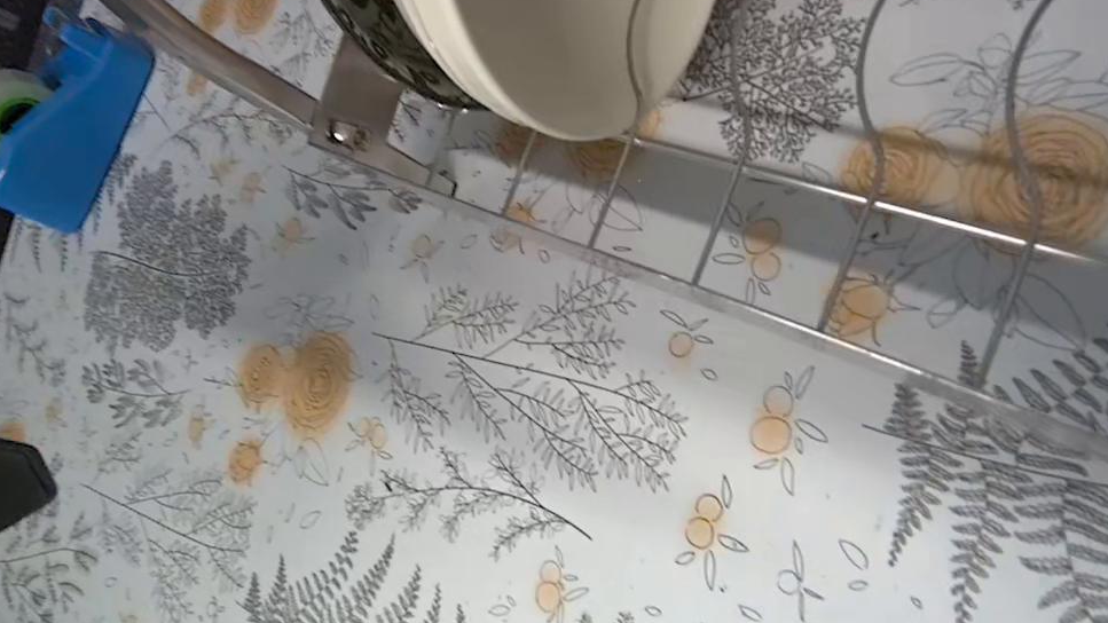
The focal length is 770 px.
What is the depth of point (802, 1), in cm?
25.8
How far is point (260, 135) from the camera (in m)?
0.403
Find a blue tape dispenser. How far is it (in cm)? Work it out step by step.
Location: (57, 129)
Edge pixels: (1, 208), (87, 20)
Apparent span = √((87 - 1)² + (208 - 20)²) = 207 px
Real span ≈ 11.5 cm
Depth = focal length · real span / apparent span = 770 · 11.5 / 207 = 42.8 cm
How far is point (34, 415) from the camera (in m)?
0.471
